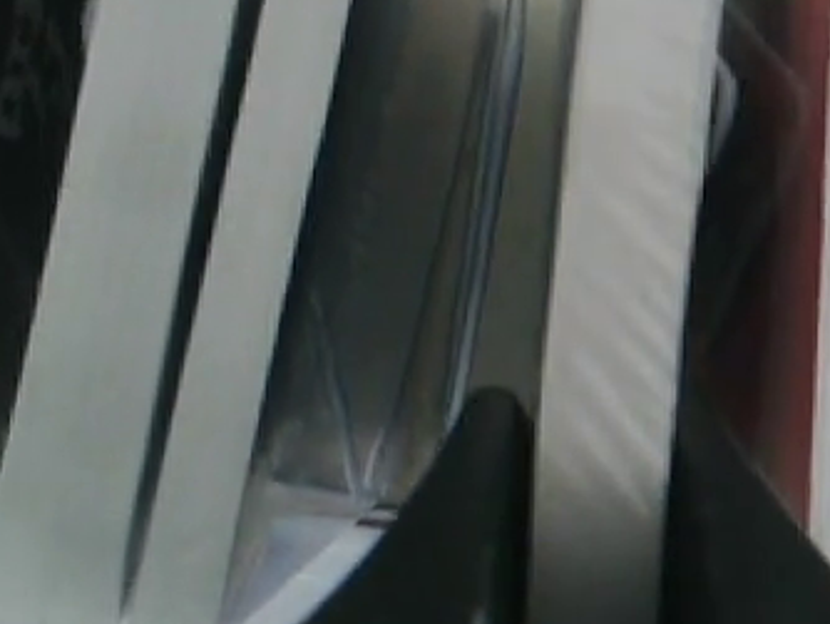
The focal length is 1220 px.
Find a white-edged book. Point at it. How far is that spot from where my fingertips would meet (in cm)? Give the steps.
Where the fingertips would meet: at (588, 475), depth ≈ 12.0 cm
White-edged book: at (644, 55), depth ≈ 10.3 cm
Ahead = object depth - fingertip depth = 10.3 - 12.0 = -1.7 cm
Right of the fingertips ≈ 0.5 cm
Down from the fingertips ≈ -4.0 cm
Straight-line distance = sqrt(ahead^2 + right^2 + down^2) = sqrt((-1.7)^2 + 0.5^2 + (-4.0)^2) = 4.4 cm
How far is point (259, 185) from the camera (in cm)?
16.4
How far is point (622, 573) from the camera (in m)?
0.095
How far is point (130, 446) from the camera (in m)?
0.154
